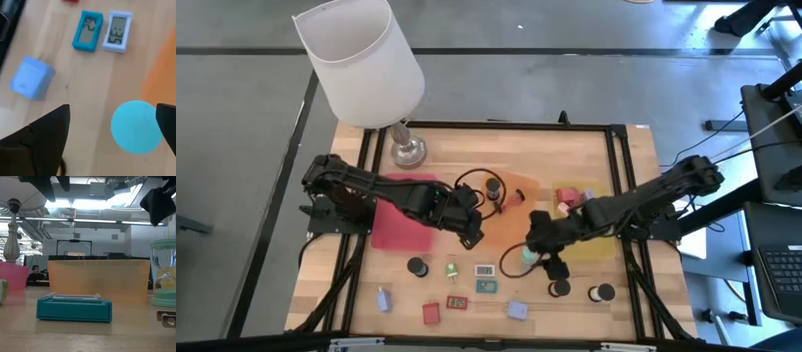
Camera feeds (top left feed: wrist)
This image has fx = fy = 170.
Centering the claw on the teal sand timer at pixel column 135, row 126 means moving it 2 cm right and 3 cm down.
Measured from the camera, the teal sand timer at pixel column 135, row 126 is 14 cm away.
